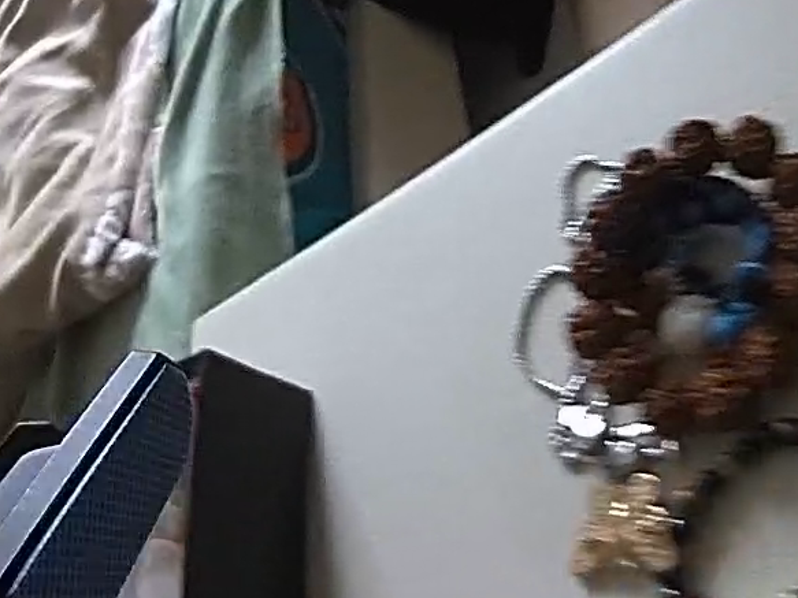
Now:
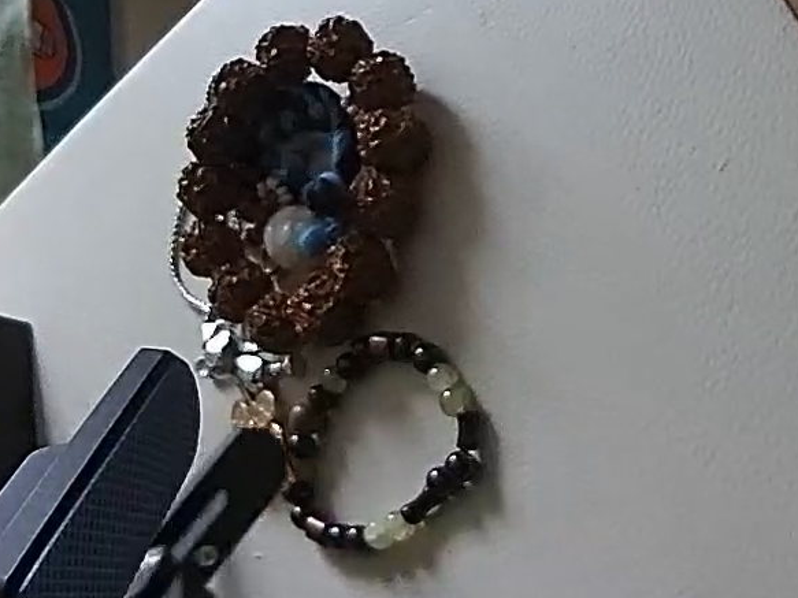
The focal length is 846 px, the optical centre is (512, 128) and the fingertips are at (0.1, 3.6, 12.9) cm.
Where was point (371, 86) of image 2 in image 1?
[792, 185]
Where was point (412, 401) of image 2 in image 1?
out of view
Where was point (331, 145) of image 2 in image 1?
[746, 238]
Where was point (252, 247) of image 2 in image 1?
[643, 332]
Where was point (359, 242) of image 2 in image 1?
[781, 331]
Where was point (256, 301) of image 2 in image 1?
[652, 385]
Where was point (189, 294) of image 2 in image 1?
[538, 376]
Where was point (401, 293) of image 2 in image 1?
out of view
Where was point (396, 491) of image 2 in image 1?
[787, 573]
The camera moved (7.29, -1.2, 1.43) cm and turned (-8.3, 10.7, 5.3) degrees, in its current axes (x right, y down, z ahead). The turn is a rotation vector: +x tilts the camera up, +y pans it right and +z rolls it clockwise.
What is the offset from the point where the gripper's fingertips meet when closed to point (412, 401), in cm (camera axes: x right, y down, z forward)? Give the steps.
Same point in image 1: out of view, so can't triangulate
Depth by eye ≈ 21.1 cm
Right of the camera ≈ -2.6 cm
Down from the camera ≈ 7.1 cm
Offset = (right, down, depth) − fingertips = (-2.6, 7.1, 21.1) − (0.1, 3.6, 12.9) = (-2.7, 3.5, 8.2) cm
Between the fingers? no
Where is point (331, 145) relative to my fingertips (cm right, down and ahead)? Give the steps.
Same point in image 1: (746, 238)
Lens distortion: small
Corrected for the turn = (746, 238) rotated by (8.3, -10.7, -5.3) degrees = (585, 99)
Parallax in x = 585 − 331 = 254 px
Pixels from centre = 585 − 512 = 73 px
Depth = (focal length × move right − pixels from centre × move ahead) ÷ parallax = (846 × 7.29 − 73 × 1.43) ÷ 254 = (6167.34 − 104.39) ÷ 254 = 6062.95 ÷ 254 = 23.9 cm
Right of the camera = (x − centre x) × depth ÷ focal length = (331 − 512) × 23.9 ÷ 846 = -5.1 cm
Down from the camera = (y − centre y) × depth ÷ focal length = (145 − 128) × 23.9 ÷ 846 = 0.5 cm
Offset = (right, down, depth) − fingertips = (-5.1, 0.5, 23.9) − (0.1, 3.6, 12.9) = (-5.2, -3.1, 11.0) cm
Between the fingers? no
